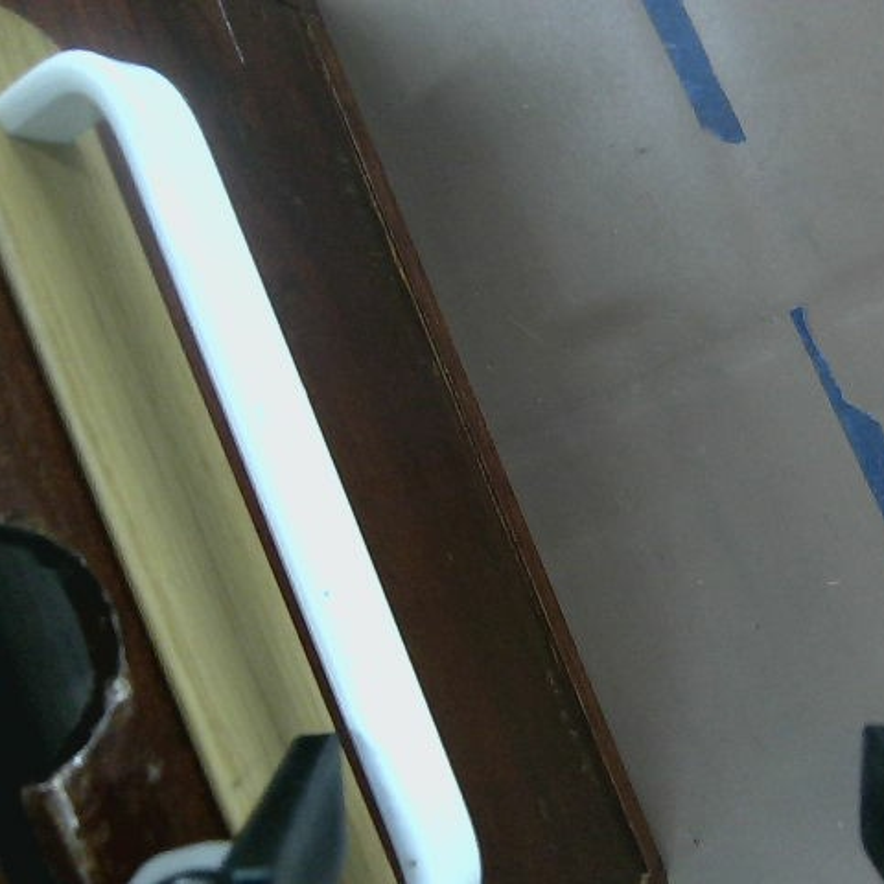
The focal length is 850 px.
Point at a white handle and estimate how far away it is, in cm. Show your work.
Position in the image: (56, 102)
Endpoints: (61, 53), (465, 806)
Size in the image = √((465 - 61)² + (806 - 53)²) = 855 px
True size ≈ 14.3 cm
Distance = focal length × true size / size in the image = 850 × 14.3 / 855 = 14.2 cm
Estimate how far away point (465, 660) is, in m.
0.248
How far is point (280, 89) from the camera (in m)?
0.263
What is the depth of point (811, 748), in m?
0.278
